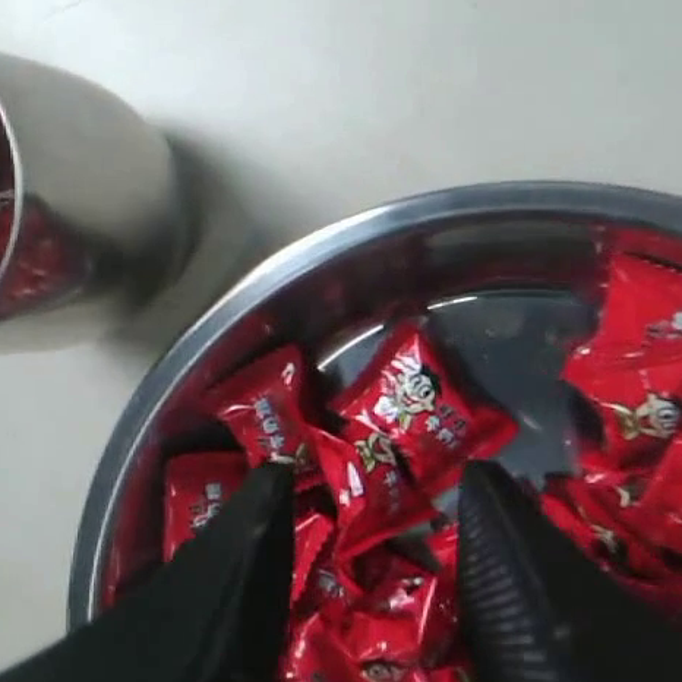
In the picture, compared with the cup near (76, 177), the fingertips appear lower.
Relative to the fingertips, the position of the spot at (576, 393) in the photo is higher.
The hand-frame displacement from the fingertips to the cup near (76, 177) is 6.4cm to the left, 4.6cm up and 5.6cm forward.
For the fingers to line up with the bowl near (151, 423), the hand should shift 5.5cm to the left.
